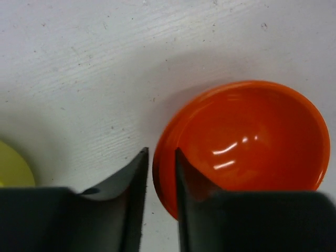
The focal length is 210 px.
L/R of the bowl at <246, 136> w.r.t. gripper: right
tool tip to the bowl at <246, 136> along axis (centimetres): 1.8
